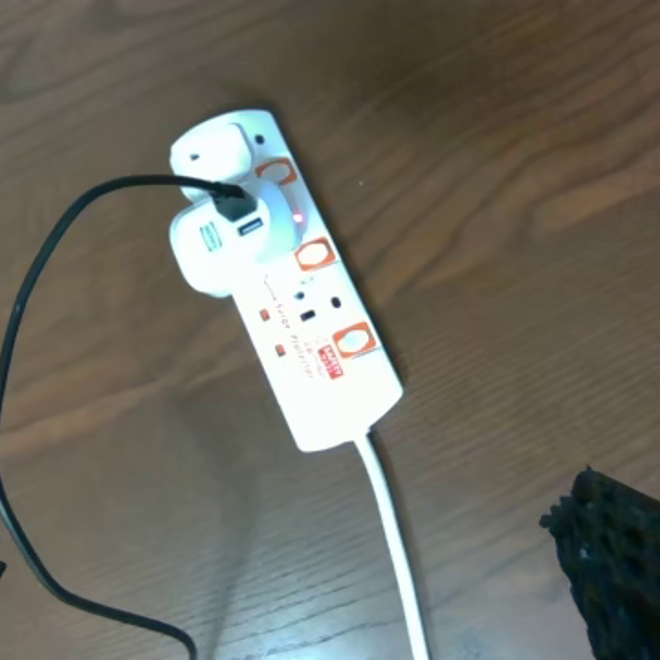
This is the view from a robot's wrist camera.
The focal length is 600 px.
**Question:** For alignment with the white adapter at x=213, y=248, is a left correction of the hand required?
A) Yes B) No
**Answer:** A

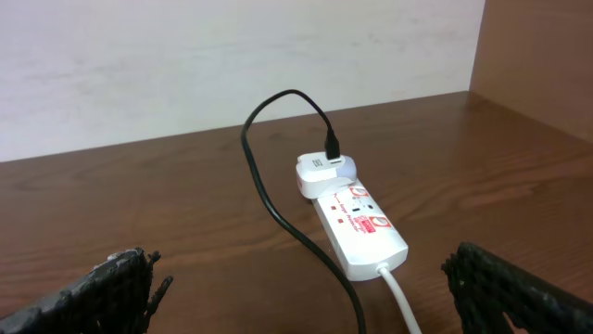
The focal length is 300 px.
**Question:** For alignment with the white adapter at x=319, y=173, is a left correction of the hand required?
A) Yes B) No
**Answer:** B

